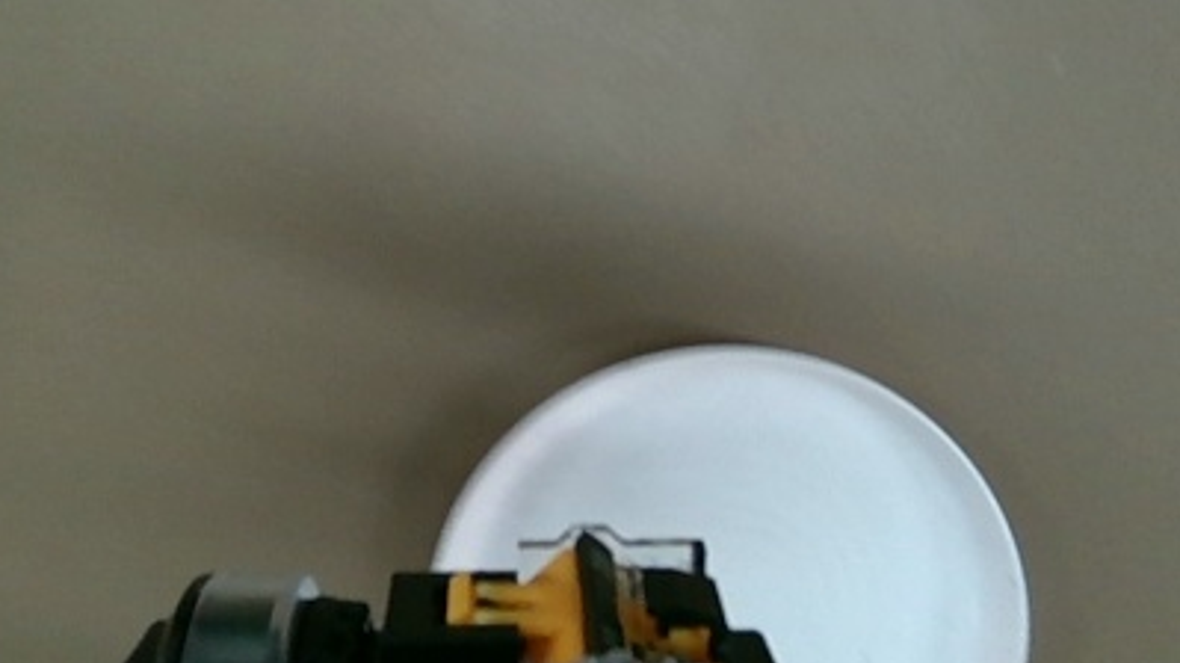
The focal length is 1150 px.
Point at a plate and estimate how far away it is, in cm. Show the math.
Position in the image: (862, 546)
Edges: (533, 415), (1027, 651)
Apparent size = sqrt((1027 - 533)**2 + (651 - 415)**2) = 547 px
True size ~ 16.9 cm
Depth = focal length * true size / apparent size = 1150 * 16.9 / 547 = 35.5 cm
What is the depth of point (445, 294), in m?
0.362
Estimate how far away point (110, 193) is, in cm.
36.3
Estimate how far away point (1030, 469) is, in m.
0.361
